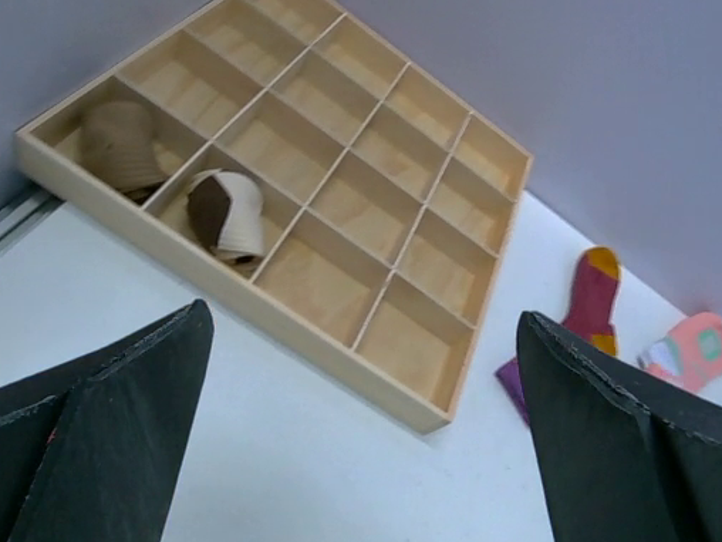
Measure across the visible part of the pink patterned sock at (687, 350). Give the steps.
Real size ≈ 9.5 cm
Endpoints: (672, 329), (711, 382)
Size in the image = √((711 - 672)² + (382 - 329)²) = 66 px
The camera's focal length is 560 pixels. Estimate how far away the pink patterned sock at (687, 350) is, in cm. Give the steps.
Distance from the camera = focal length · real size / size in the image = 560 · 9.5 / 66 = 80.6 cm
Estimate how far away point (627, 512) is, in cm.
8.2
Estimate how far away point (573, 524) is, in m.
0.106
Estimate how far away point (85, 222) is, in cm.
48.9
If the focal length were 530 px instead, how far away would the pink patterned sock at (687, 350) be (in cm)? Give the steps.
Distance from the camera = focal length · real size / size in the image = 530 · 9.5 / 66 = 76.3 cm
